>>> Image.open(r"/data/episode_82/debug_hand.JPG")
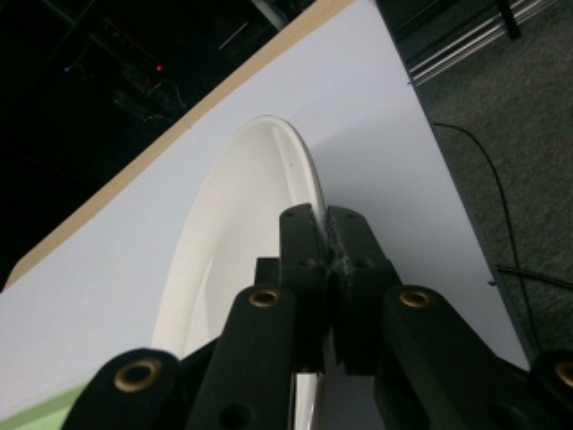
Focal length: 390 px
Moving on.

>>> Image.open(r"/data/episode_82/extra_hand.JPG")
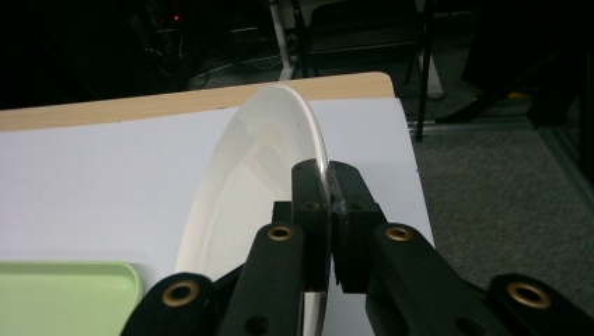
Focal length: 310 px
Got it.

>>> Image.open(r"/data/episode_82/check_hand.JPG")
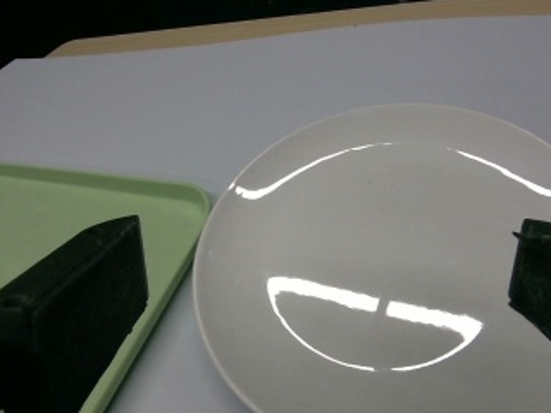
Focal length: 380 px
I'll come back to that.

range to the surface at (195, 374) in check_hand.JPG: 185 mm
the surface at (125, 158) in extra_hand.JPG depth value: 383 mm
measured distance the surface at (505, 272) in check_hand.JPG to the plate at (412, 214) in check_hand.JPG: 55 mm
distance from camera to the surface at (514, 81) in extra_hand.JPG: 1136 mm
